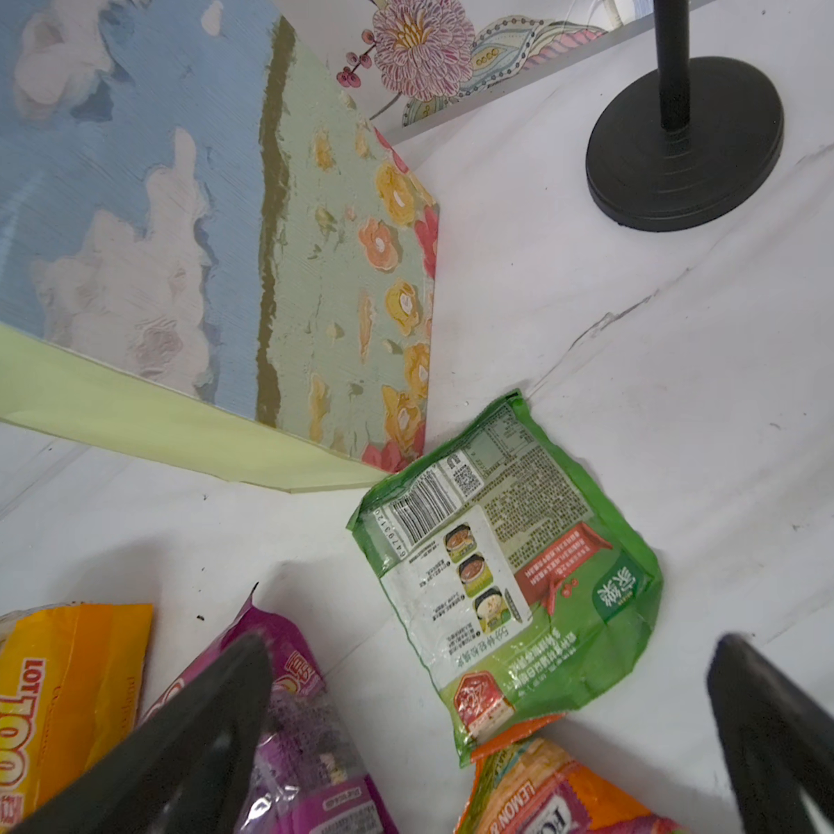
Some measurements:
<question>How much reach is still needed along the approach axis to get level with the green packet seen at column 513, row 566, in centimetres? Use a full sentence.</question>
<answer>The forward distance from the fingertips along the tool axis to the green packet seen at column 513, row 566 is 11.0 centimetres.</answer>
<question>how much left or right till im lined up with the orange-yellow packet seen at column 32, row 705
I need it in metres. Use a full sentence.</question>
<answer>To line the gripper up with the orange-yellow packet seen at column 32, row 705, it needs to move 0.263 metres to the left.</answer>
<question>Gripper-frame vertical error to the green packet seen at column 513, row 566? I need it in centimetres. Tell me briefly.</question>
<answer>Move the gripper 8.8 centimetres down.</answer>
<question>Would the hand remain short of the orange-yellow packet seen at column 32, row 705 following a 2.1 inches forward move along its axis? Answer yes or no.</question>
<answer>yes</answer>
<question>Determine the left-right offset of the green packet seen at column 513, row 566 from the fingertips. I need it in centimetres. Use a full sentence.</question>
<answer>The TCP must translate sideways to align with the green packet seen at column 513, row 566, by 1.7 centimetres to the right.</answer>
